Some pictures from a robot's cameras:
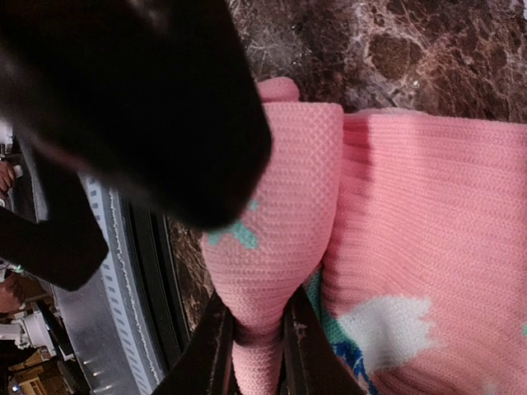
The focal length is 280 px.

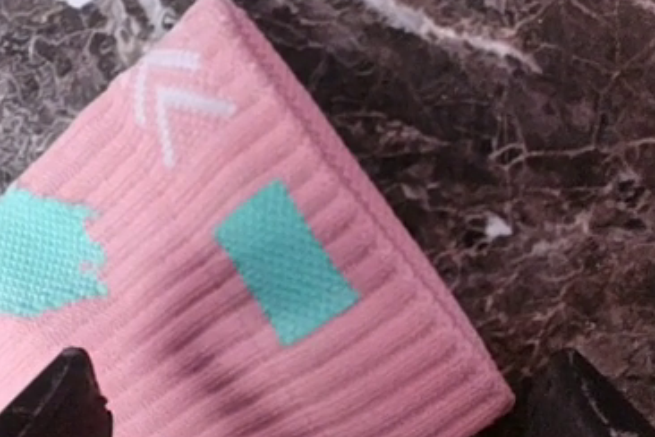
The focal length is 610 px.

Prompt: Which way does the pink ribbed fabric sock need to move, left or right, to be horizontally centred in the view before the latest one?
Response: left

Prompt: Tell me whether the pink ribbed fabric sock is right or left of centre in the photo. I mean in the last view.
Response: left

